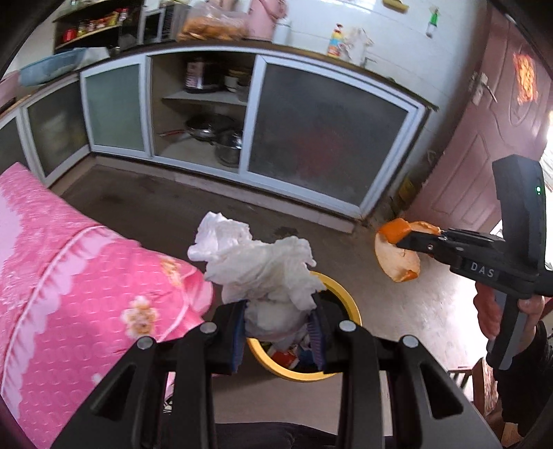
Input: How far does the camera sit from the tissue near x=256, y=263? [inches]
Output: 3.3
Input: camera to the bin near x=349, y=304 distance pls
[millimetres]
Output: 485
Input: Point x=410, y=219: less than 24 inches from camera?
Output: no
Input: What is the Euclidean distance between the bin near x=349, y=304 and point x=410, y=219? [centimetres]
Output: 90.1
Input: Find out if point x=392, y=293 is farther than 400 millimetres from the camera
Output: yes
